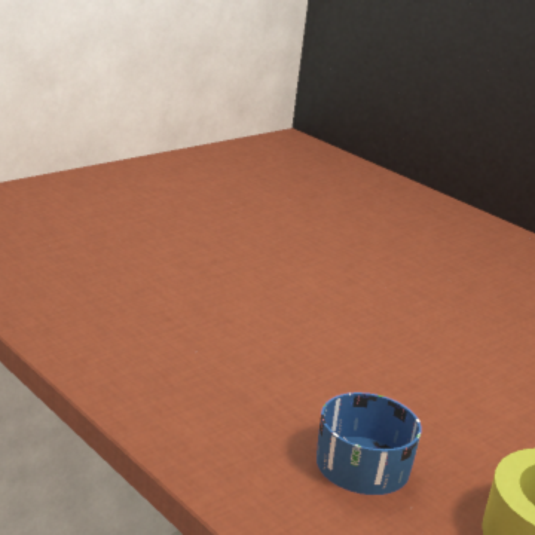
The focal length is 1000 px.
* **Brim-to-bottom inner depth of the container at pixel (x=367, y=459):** 4.4 centimeters
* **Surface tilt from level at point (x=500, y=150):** 90°
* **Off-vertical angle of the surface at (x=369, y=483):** 3°
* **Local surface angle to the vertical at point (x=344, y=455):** 2°
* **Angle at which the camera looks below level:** 26°
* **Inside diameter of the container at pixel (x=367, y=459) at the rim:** 7.8 centimeters
